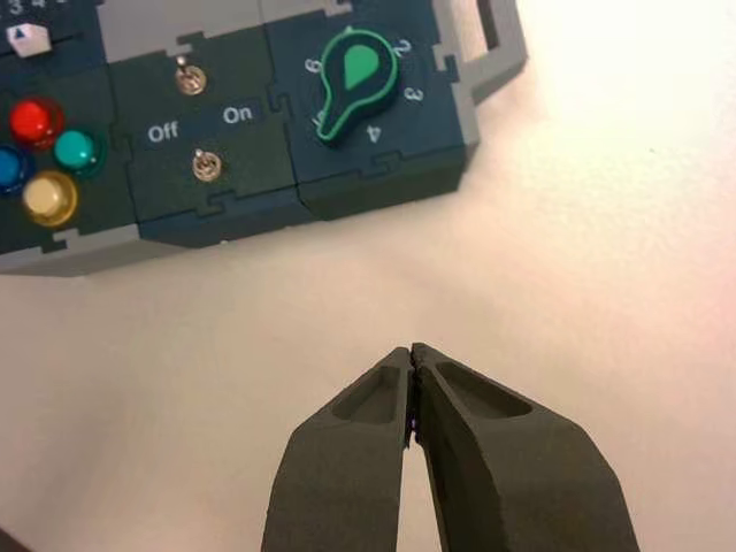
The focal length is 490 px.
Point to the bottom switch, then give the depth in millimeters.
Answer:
(205, 165), 291 millimeters

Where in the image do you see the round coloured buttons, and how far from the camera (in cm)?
(33, 120), 29.5 cm

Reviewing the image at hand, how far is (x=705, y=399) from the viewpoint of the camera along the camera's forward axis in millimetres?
343

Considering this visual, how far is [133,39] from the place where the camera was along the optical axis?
30.0 centimetres

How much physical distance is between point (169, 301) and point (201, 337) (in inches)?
1.47

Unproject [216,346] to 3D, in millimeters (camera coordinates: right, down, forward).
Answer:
(-115, 54, 377)

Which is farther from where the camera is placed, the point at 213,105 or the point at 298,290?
the point at 298,290

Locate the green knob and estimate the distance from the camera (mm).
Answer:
[357, 68], 265 mm

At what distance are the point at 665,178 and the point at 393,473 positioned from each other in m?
0.366

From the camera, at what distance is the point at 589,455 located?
7.4cm

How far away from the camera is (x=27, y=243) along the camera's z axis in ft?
0.992

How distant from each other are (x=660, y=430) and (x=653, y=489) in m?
0.043

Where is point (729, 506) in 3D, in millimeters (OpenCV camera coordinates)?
(259, 166, 339)

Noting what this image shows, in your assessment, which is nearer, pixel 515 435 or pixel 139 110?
pixel 515 435

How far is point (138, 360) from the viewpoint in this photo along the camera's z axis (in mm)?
382

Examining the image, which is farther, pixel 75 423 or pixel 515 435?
pixel 75 423

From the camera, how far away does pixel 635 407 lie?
34.7cm

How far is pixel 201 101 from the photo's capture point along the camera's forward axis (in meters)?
0.295

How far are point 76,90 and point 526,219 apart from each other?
0.309 m

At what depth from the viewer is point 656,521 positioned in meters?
0.343
